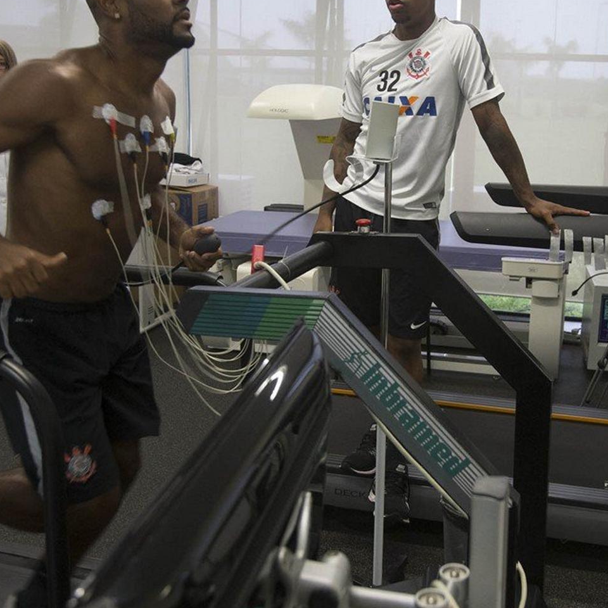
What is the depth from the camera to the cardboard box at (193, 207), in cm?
572.3
